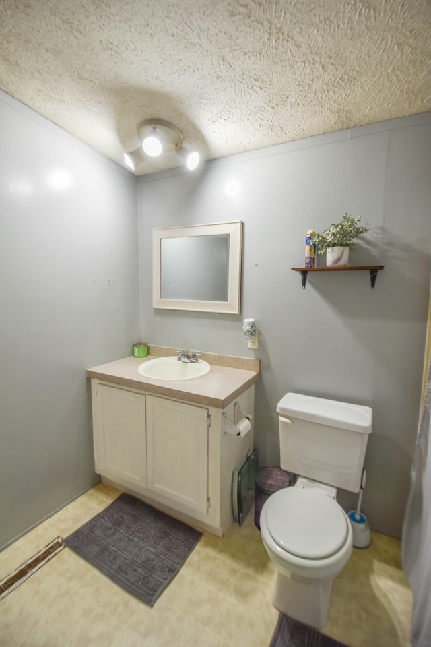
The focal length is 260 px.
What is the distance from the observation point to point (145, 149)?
4.88 ft

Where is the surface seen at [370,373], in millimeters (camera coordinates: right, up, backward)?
(885, -287, -1496)

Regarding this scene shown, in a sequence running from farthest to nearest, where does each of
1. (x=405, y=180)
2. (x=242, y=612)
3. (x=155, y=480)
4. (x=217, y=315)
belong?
(x=217, y=315), (x=155, y=480), (x=405, y=180), (x=242, y=612)

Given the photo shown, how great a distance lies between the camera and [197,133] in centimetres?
155

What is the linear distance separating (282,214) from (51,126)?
57.0 inches

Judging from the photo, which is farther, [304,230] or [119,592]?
[304,230]

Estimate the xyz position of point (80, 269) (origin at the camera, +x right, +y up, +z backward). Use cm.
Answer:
(-89, 35, -172)

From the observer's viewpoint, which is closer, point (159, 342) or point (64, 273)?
point (64, 273)

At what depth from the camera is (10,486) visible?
1.40m

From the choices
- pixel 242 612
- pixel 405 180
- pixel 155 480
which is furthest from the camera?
pixel 155 480

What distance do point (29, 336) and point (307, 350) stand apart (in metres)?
1.64

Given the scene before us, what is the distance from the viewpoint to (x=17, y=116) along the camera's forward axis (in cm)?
135

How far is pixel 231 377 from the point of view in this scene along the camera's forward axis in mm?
1680

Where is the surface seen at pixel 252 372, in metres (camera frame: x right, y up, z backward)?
(0.25, -0.33, -1.78)

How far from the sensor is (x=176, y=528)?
1.55 m

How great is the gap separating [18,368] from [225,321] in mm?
1261

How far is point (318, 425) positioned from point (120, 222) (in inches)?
76.2

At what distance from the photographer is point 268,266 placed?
1.73 metres

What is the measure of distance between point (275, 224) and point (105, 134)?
3.87 ft

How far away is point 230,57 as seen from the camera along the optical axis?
3.48ft

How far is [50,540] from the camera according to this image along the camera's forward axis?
1.47 meters

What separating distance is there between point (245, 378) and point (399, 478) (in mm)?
1008

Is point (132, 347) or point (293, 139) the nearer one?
point (293, 139)
